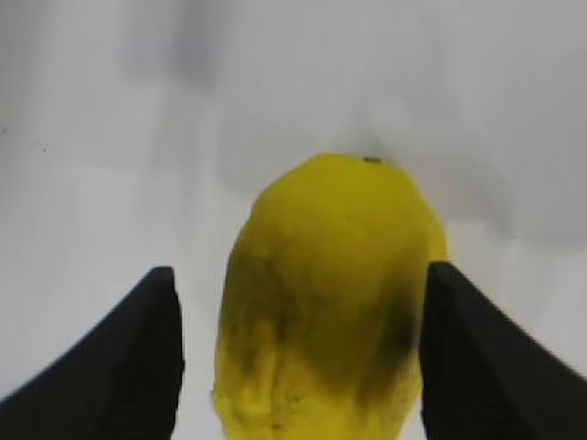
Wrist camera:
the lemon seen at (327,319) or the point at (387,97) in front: the lemon seen at (327,319)
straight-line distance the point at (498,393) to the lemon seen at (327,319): 40 millimeters
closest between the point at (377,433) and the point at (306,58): the point at (377,433)
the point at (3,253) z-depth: 182 millimeters
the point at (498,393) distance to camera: 81 millimeters
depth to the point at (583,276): 149 millimeters
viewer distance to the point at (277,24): 163 millimeters
